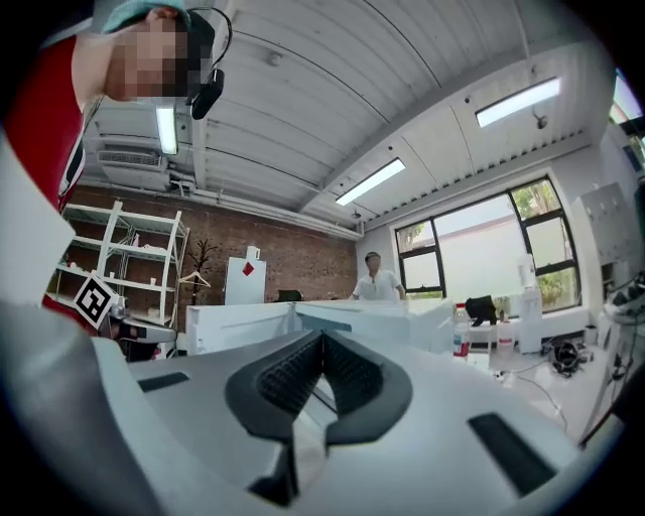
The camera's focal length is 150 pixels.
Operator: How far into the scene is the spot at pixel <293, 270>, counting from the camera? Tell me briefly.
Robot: 9.4 feet, roughly.
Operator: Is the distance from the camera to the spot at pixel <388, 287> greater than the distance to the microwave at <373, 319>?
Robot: Yes
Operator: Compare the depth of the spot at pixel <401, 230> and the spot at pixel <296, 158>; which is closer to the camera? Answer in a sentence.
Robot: It's the spot at pixel <296, 158>.
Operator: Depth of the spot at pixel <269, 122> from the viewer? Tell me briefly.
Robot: 4.3 feet, roughly.
